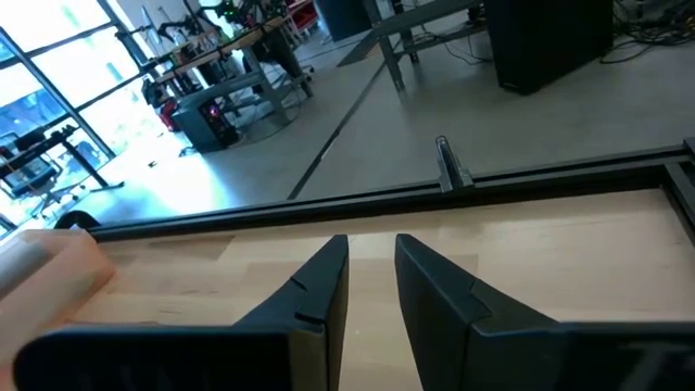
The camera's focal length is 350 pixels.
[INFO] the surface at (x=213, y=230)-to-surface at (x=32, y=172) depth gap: 3.24 m
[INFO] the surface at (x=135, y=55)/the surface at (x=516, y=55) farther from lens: The surface at (x=135, y=55)
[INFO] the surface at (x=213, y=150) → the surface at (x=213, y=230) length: 3.49 m
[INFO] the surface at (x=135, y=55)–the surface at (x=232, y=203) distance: 3.44 m
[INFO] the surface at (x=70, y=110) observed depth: 4.17 m
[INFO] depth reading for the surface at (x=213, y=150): 3.67 m
